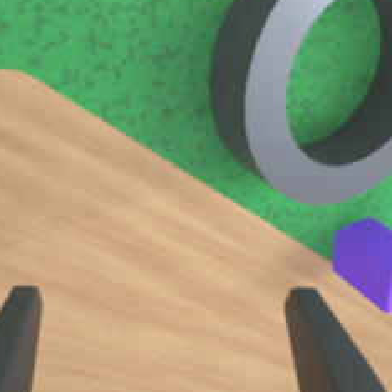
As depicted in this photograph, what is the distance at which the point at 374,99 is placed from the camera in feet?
0.688

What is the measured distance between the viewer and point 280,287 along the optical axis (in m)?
0.250

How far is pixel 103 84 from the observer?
0.143 metres

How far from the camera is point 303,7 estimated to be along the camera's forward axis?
14.1 centimetres

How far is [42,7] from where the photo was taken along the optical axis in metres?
0.120

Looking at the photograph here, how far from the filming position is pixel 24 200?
150 millimetres
